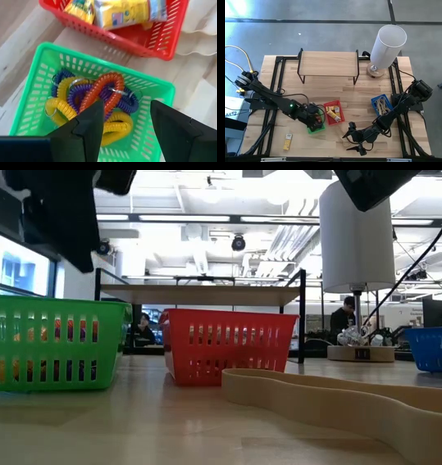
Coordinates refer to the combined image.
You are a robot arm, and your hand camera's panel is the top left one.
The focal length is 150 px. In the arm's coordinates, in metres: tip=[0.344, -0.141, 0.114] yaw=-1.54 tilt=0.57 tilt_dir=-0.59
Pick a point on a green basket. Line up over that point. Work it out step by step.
Green basket: at (42, 85)
Going straight down, the gripper lands at: (107, 104)
Gap right in the picture ≈ -0.066 m
Gap up in the picture ≈ 0.021 m
Picture right, in the arm's axes = (cos(yaw), sin(yaw)) = (cos(-1.54), sin(-1.54)) = (0.031, -1.000)
Picture up, in the arm's axes = (-sin(yaw), cos(yaw)) = (1.000, 0.031)
Move = gap right · picture right + gap up · picture up = -0.066 · (0.031, -1.000) + 0.021 · (1.000, 0.031) = (0.019, 0.067) m
New position = tip + move = (0.344, -0.141) + (0.019, 0.067) = (0.363, -0.074) m
Length of the move = √(0.019² + 0.067²) = 0.070 m
Lined up already (within 0.02 m)? 0.070 ≥ 0.02, so no
